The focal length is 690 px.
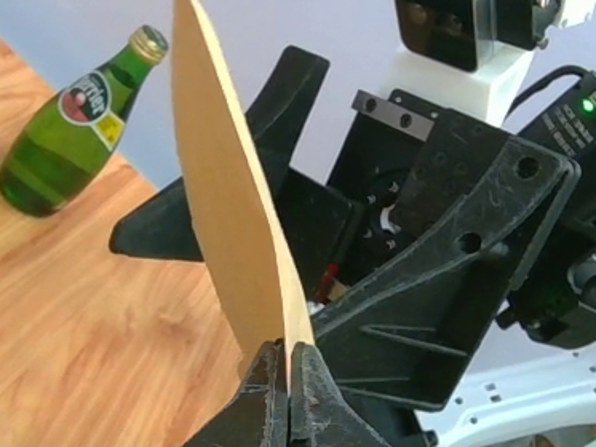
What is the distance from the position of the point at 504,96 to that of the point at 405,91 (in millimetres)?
41

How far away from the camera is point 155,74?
0.77 m

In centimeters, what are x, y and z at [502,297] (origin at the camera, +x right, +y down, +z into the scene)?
(7.2, 2.6, 24.2)

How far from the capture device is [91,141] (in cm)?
54.4

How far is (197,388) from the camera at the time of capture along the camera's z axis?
23.60 inches

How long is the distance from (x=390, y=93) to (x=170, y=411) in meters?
0.36

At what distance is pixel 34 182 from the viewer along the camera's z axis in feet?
1.85

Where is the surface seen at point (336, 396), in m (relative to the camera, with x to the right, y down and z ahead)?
(0.006, 0.028, 0.110)

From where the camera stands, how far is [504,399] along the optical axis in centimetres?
52.5

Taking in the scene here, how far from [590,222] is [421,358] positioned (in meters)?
0.13

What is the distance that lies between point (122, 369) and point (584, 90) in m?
0.40

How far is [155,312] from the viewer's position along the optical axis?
62.3cm

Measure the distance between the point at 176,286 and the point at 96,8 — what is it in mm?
322

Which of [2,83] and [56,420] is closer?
[56,420]

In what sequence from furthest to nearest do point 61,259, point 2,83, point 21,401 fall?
1. point 2,83
2. point 61,259
3. point 21,401

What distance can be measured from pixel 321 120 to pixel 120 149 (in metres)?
0.24

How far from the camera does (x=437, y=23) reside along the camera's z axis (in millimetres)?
274

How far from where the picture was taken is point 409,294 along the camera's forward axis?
0.746 feet

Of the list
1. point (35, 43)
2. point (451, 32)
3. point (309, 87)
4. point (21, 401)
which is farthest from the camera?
point (35, 43)

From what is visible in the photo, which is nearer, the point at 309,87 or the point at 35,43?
the point at 309,87

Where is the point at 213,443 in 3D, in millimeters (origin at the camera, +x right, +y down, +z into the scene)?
(-11, 29, 89)

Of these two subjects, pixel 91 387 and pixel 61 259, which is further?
pixel 61 259

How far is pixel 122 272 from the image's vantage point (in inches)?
24.66
